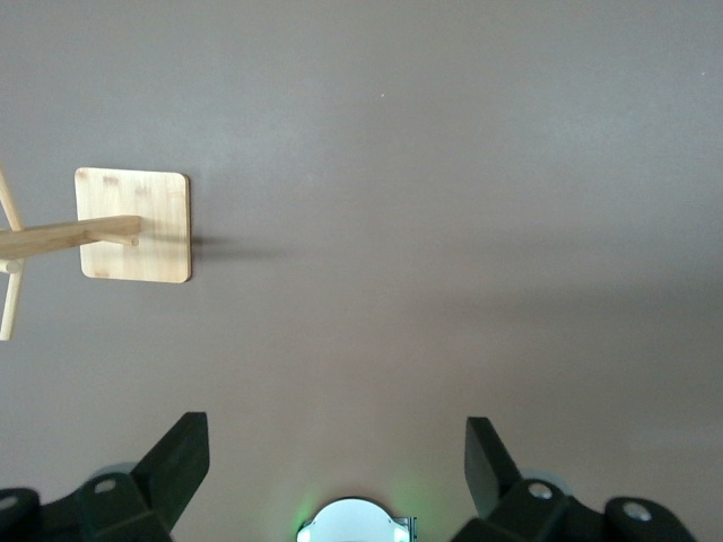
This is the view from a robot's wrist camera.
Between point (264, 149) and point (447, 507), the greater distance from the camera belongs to point (447, 507).
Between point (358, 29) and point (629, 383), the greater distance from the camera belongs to point (629, 383).
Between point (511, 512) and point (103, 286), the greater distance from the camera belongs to point (103, 286).
